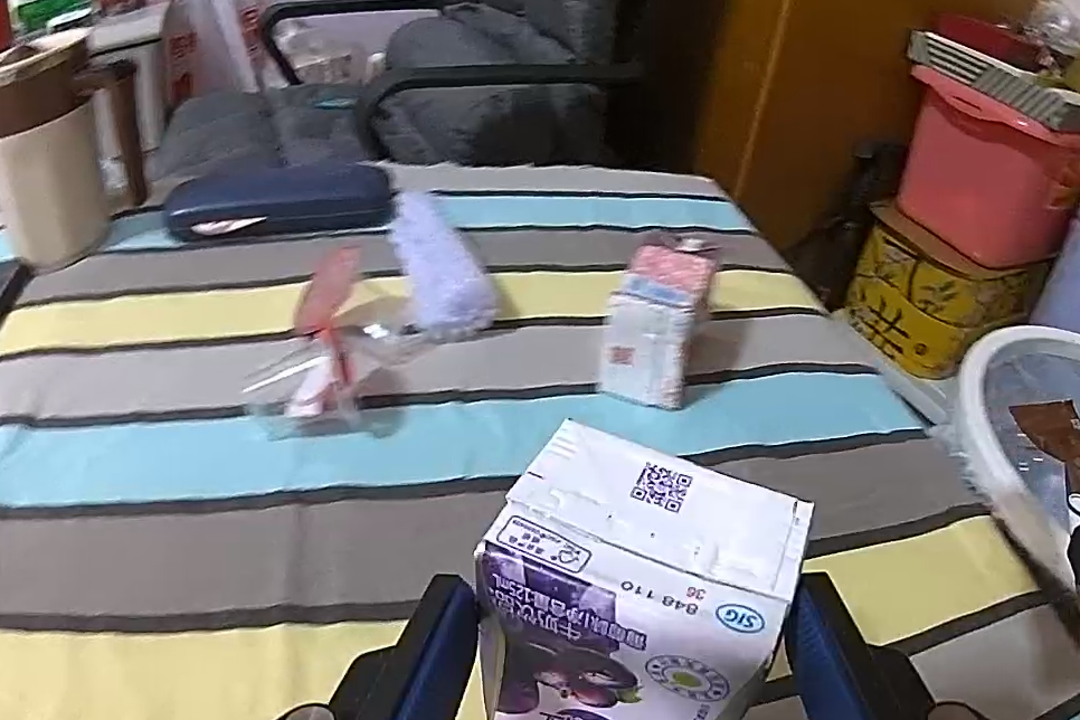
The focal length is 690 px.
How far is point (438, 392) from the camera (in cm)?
28.8
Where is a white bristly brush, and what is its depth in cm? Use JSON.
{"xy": [441, 280], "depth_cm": 31.2}
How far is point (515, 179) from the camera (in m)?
0.466
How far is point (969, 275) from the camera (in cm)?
77.0
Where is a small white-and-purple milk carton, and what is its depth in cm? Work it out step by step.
Location: (636, 609)
Edges: (474, 561), (772, 663)
Size in the image = sqrt((772 - 474)^2 + (663 - 561)^2) = 315 px
Real size: about 5.0 cm
Distance = focal length * real size / size in the image = 690 * 5.0 / 315 = 11.0 cm
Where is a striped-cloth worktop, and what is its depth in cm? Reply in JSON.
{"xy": [83, 520], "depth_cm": 19.5}
